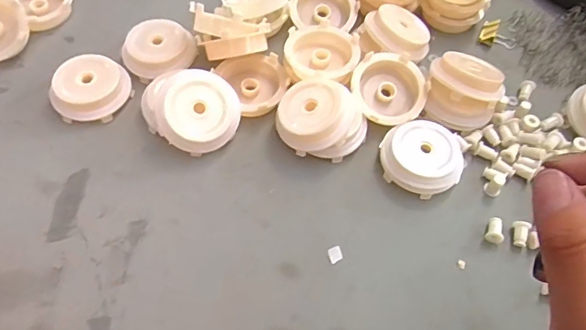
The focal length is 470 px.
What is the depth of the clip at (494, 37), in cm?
41.4
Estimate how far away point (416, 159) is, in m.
0.328
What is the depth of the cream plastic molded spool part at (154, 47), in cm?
38.1
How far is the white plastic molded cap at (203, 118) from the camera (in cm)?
33.4
